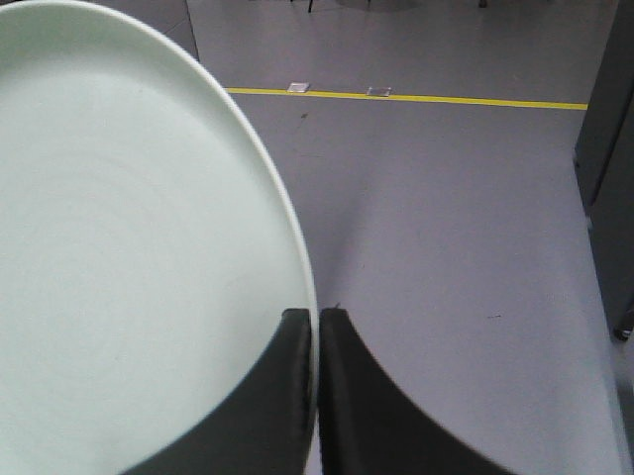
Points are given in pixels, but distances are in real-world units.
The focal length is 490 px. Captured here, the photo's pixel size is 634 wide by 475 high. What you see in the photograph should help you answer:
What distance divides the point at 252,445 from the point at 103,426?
103 mm

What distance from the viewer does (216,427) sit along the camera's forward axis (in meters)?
0.068

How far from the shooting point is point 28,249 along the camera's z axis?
0.156 metres

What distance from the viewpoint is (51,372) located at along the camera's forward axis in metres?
0.152

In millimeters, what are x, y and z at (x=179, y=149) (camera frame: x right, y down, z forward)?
(-39, -21, 141)

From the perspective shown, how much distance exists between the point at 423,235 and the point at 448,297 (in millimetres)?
282

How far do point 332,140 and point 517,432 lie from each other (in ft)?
4.649

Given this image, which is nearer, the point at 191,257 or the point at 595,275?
the point at 191,257

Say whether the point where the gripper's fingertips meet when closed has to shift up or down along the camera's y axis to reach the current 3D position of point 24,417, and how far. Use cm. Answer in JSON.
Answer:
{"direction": "down", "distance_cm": 3.0}

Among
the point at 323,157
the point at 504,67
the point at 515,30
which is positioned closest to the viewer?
the point at 323,157

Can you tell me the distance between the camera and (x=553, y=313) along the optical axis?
1.351 m

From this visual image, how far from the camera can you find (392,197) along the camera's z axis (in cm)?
181.8

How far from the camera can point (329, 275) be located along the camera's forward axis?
60.16 inches

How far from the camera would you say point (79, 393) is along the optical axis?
14.9cm

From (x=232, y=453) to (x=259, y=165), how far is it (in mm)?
81

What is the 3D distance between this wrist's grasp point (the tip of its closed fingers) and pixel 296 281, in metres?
0.018

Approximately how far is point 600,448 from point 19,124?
126.1 centimetres

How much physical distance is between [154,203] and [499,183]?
1840 mm

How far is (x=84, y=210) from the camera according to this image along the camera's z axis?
0.151 m

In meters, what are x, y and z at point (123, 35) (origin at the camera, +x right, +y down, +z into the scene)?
(-0.052, -0.050, 0.132)

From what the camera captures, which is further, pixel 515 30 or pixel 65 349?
pixel 515 30

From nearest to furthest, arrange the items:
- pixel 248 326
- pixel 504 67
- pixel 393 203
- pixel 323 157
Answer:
1. pixel 248 326
2. pixel 393 203
3. pixel 323 157
4. pixel 504 67

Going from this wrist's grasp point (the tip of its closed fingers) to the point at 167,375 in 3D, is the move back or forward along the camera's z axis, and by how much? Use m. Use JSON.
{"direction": "forward", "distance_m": 0.022}

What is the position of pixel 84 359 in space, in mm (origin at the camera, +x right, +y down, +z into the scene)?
(-70, 42, 150)

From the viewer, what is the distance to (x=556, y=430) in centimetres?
109.7

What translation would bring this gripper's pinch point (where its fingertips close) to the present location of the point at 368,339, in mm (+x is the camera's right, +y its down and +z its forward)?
(141, 293, 1206)

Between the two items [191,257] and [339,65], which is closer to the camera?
[191,257]
